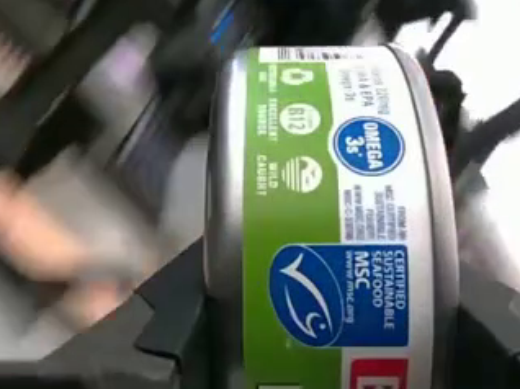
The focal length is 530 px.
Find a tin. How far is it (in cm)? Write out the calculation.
Pixel: (332, 247)
Edges: (206, 248), (455, 248)
Span in the image = 455 - 206 = 249 px
True span ≈ 3.5 cm
Depth = focal length * true span / span in the image = 530 * 3.5 / 249 = 7.4 cm
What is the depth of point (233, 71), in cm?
9.4
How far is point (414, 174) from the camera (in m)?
0.077
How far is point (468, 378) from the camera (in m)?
0.068
